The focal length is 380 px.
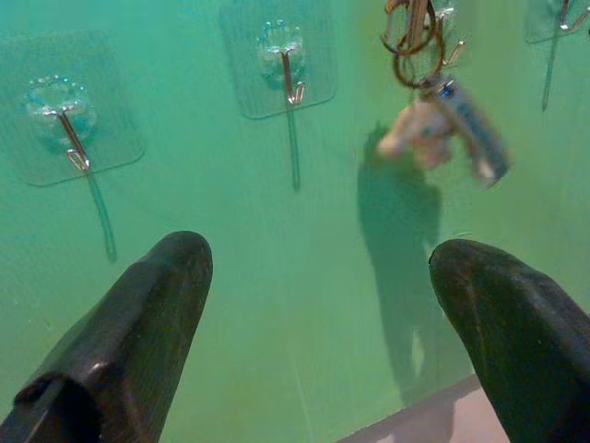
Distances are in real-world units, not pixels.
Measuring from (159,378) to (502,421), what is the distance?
0.221ft

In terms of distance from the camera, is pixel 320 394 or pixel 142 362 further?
pixel 320 394

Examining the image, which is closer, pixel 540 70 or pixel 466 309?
pixel 466 309

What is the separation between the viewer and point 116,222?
0.639ft

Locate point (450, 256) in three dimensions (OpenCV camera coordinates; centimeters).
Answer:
(3.8, 0.8, 9.2)

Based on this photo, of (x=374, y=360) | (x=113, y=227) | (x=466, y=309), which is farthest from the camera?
(x=374, y=360)

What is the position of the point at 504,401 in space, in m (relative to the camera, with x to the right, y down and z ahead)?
(0.041, 0.034, 0.072)

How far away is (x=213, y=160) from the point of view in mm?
201

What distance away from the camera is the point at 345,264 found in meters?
0.261

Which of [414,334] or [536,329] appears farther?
[414,334]

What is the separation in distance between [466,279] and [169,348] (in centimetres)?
6.5

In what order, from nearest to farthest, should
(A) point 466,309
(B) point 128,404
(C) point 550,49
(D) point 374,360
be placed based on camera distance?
(B) point 128,404
(A) point 466,309
(C) point 550,49
(D) point 374,360

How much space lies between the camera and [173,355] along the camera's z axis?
7.5cm

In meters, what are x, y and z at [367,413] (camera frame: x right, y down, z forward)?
(0.065, 0.170, 0.338)

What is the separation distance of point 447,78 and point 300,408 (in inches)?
10.26

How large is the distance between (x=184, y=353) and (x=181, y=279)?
1.8 centimetres

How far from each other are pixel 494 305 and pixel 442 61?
0.194 metres

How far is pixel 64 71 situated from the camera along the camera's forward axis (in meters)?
0.162

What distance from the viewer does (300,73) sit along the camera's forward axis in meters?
0.201

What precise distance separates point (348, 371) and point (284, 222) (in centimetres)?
14.9

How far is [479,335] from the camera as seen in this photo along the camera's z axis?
0.080 m

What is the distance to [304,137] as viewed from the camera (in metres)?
0.216

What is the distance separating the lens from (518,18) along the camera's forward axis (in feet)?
0.775
